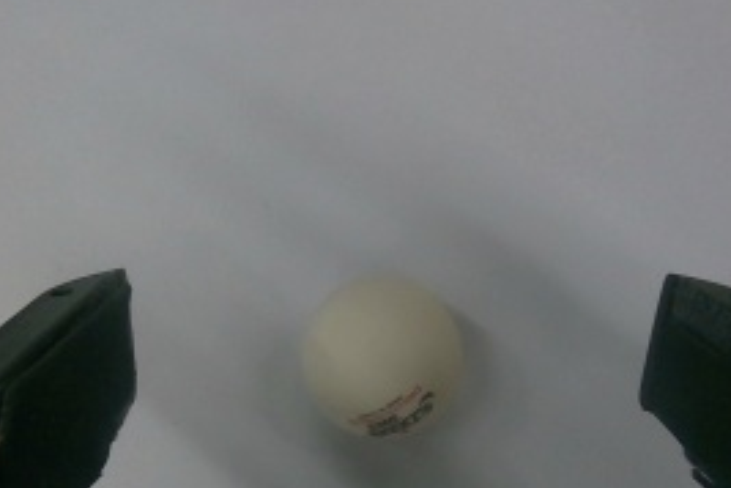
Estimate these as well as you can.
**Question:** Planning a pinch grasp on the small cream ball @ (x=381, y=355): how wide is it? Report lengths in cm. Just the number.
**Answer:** 3.7

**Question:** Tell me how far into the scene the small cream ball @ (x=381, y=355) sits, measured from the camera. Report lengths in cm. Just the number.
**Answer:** 13.4

